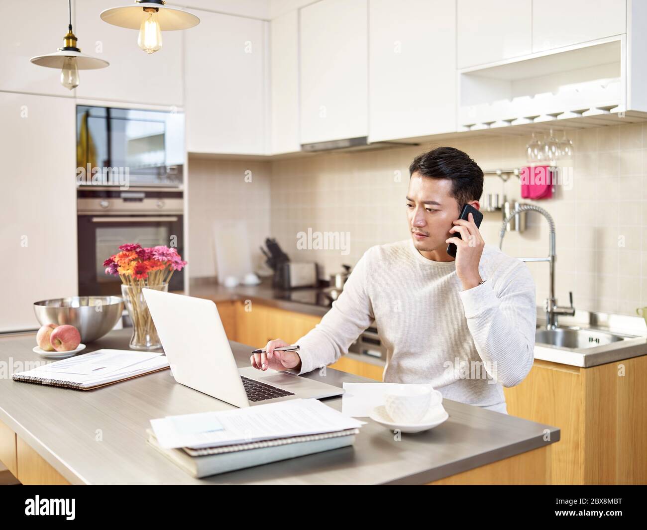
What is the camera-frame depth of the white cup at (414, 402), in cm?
125.2
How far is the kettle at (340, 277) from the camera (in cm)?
364.5
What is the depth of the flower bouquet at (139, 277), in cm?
213.7
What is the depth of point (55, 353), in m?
2.008
